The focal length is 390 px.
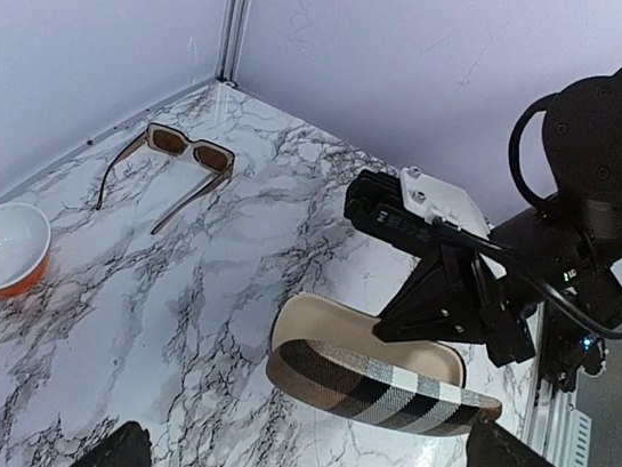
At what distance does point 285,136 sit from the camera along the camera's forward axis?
637mm

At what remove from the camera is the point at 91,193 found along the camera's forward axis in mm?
452

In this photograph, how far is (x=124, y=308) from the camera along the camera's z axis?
0.362m

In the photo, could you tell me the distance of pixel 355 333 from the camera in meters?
0.274

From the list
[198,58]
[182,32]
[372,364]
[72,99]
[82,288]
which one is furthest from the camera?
[198,58]

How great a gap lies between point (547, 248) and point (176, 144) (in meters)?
0.487

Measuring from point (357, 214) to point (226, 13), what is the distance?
2.170ft

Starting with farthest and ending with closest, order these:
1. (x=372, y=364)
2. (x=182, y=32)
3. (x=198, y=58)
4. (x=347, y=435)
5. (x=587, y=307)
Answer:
(x=198, y=58) → (x=182, y=32) → (x=587, y=307) → (x=347, y=435) → (x=372, y=364)

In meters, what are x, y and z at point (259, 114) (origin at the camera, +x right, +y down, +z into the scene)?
(-0.091, -0.212, 0.663)

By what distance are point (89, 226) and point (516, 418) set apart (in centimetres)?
56.5

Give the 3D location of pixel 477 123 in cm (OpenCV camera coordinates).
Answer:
(28.4, -18.8, 59.9)

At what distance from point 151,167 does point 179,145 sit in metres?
0.052

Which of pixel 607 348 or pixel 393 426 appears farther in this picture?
pixel 607 348

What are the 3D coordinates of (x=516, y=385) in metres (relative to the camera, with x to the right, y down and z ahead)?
(0.259, 0.188, 0.412)

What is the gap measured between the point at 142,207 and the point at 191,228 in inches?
2.91

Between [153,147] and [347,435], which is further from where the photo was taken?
[153,147]

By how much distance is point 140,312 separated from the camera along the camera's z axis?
36.6 centimetres

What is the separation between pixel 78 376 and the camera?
11.86 inches

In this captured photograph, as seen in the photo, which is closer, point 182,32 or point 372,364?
point 372,364

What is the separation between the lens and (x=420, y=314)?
0.242 meters

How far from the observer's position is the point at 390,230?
197 millimetres

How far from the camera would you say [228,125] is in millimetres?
622

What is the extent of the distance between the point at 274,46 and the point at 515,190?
1.742ft
